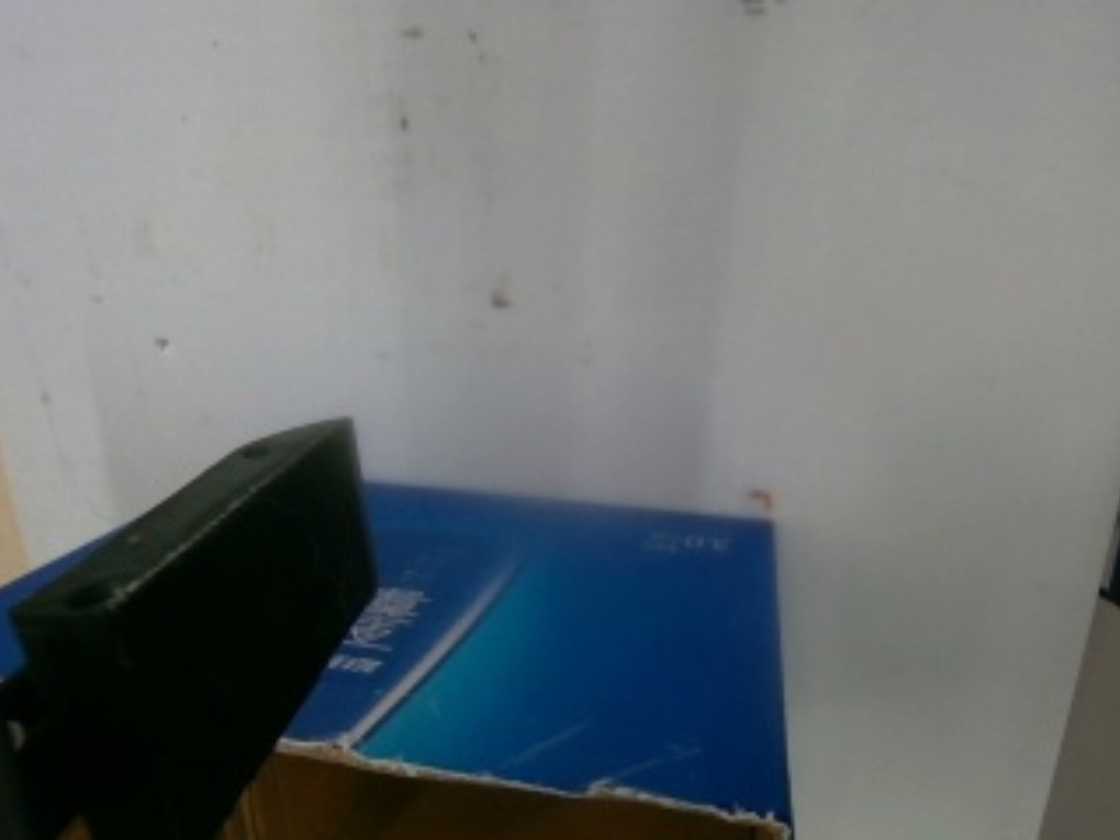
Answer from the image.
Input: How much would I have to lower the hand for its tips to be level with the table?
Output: I'd estimate 7.5 in.
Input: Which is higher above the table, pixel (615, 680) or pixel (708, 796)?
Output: Pixel (708, 796) is higher.
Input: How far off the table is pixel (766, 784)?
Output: Its height is 5.9 in.
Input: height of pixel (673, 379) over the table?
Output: It's 0.0 in up.
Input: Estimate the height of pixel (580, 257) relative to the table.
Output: Its height is 0.0 in.
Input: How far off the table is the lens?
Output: The camera is at 11.6 in.
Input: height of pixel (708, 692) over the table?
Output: Its height is 4.7 in.
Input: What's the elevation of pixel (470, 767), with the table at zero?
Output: It's 6.2 in up.
